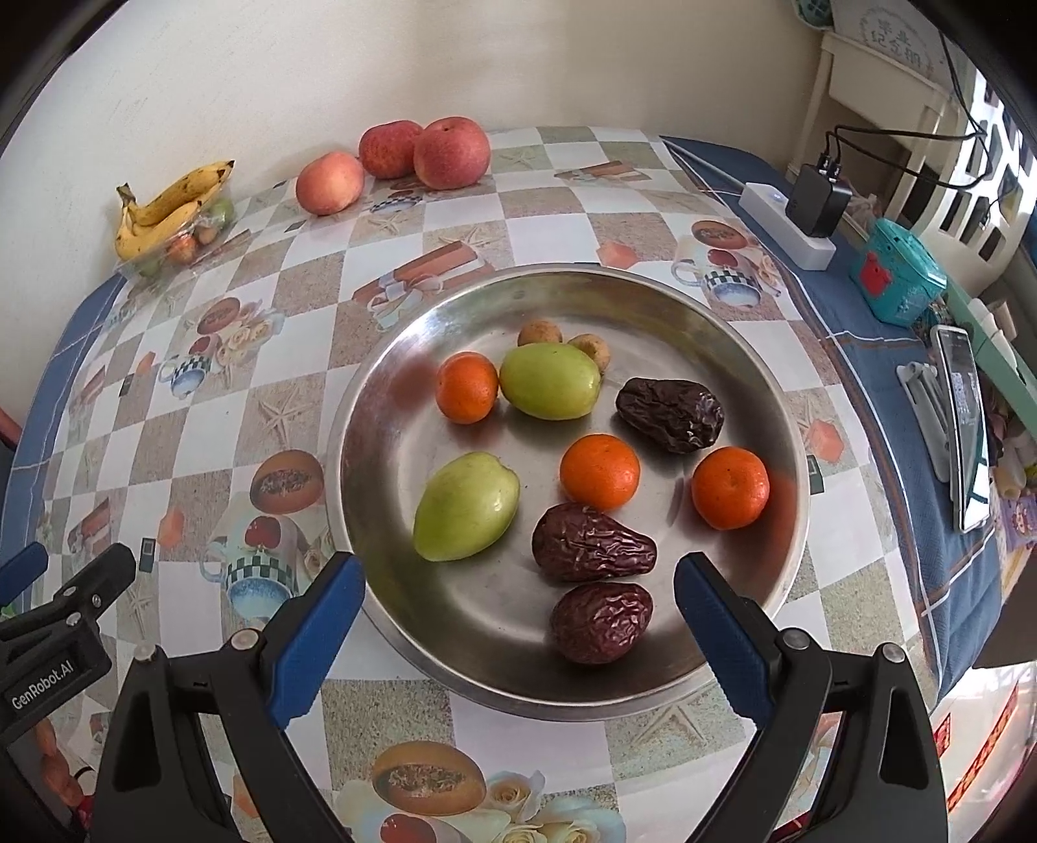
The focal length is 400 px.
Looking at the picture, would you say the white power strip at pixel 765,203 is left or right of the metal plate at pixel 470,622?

Right.

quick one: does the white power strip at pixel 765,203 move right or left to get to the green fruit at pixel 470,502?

Left.

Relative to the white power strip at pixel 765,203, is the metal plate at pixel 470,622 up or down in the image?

Down.

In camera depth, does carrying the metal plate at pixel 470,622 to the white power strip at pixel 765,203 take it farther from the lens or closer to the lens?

Farther.

